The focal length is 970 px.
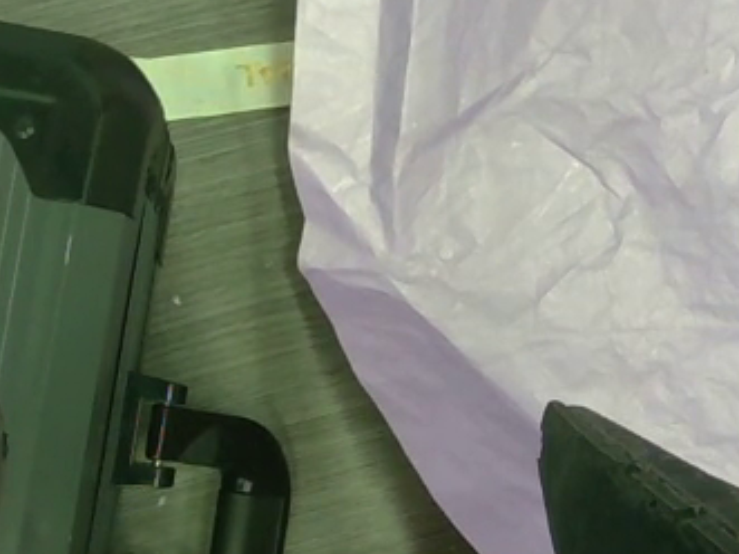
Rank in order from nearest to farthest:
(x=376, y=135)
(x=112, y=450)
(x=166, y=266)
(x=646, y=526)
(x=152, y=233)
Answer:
(x=646, y=526), (x=112, y=450), (x=152, y=233), (x=376, y=135), (x=166, y=266)

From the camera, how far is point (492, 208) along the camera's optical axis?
0.36 m

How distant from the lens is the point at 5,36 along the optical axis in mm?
257

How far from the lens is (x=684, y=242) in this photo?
1.222 feet

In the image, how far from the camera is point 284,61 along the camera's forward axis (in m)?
0.37

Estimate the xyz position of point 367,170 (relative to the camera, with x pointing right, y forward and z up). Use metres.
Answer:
(-0.002, 0.339, 0.037)

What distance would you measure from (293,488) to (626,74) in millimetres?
196

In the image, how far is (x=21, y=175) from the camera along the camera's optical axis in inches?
9.88

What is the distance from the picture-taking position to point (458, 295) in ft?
1.17

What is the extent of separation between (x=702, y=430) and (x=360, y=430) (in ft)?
0.42

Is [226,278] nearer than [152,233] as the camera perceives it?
No

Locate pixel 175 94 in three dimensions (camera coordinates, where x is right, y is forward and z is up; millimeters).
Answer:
(-75, 364, 69)

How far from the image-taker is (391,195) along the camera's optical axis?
1.132 feet

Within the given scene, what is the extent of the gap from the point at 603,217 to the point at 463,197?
0.178ft

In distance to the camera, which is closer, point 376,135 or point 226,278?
point 376,135

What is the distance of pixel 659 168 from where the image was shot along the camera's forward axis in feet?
1.22

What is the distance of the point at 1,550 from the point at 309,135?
0.552 feet

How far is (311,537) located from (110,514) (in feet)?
0.26

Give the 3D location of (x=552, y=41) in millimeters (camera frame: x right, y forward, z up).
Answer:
(65, 355, 85)

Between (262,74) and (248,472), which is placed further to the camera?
(262,74)

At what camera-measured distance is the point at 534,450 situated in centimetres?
34.4

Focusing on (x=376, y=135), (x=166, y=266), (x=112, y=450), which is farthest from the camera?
(x=166, y=266)

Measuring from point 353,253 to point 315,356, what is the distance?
4.3cm
